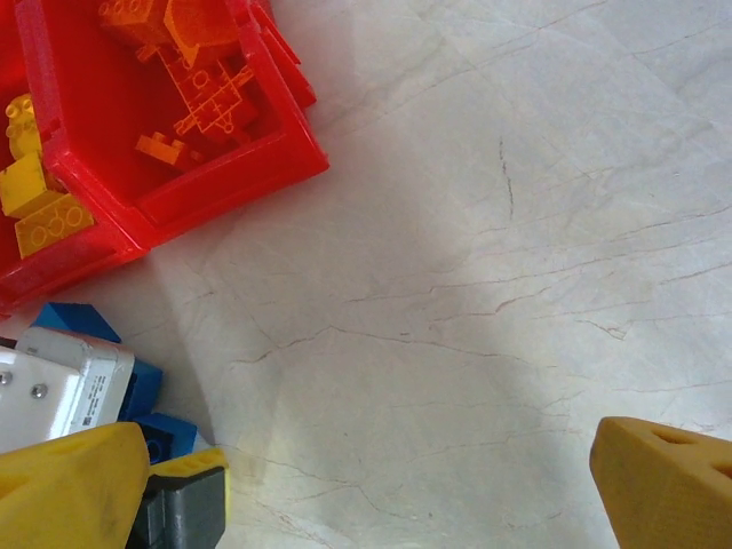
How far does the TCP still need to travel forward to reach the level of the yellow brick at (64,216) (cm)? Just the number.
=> 20.6
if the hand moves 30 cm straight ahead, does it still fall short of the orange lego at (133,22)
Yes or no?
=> no
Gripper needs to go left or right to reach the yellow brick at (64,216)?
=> left
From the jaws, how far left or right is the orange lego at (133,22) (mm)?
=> left 134
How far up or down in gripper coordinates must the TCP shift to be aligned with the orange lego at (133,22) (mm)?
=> up 90
